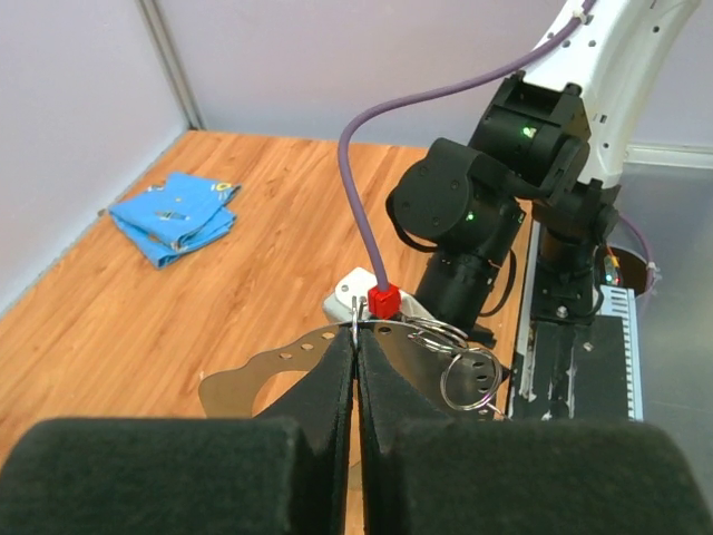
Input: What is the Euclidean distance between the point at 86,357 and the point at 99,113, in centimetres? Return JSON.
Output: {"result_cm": 45.1}
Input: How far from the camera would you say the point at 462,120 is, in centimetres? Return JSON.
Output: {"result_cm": 86.5}
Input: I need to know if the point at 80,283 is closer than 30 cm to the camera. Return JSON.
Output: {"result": false}
